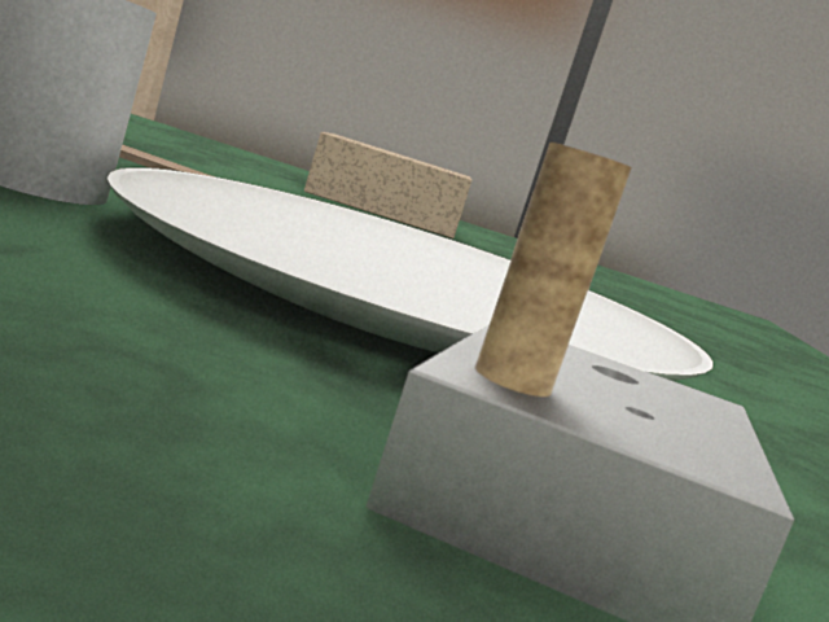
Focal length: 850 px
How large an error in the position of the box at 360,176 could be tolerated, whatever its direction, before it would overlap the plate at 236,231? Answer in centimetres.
19.4
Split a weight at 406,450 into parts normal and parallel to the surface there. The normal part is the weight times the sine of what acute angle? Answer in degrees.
0
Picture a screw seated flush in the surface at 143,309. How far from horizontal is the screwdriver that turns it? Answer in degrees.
90
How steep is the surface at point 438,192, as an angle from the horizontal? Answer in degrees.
90
